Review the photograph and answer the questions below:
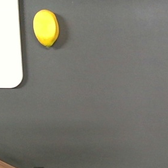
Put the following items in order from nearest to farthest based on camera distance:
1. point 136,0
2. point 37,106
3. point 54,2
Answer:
point 136,0 → point 54,2 → point 37,106

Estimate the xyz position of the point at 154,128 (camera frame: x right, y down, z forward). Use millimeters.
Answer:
(186, 118, 594)

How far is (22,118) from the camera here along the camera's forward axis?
0.655 metres

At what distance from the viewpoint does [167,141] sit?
592 mm

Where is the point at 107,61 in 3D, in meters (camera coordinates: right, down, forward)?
(0.062, -0.058, 0.595)

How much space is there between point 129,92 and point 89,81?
0.107 metres

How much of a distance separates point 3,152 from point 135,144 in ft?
1.193

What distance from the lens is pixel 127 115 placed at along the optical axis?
0.603m

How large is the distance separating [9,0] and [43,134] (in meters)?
0.351

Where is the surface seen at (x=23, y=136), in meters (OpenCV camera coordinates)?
(-0.159, 0.142, 0.661)

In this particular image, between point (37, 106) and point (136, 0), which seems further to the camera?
point (37, 106)

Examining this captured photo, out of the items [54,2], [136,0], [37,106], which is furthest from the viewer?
[37,106]

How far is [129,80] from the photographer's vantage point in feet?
1.937

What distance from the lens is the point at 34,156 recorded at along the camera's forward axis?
2.177 ft

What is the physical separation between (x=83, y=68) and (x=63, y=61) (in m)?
0.054

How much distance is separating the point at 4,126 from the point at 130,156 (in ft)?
1.142

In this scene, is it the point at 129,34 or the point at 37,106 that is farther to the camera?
the point at 37,106

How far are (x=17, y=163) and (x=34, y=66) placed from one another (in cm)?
27.4

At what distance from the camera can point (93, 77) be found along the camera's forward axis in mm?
606

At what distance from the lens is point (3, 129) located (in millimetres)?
668

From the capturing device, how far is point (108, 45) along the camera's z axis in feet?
1.934

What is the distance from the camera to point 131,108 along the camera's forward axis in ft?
1.965
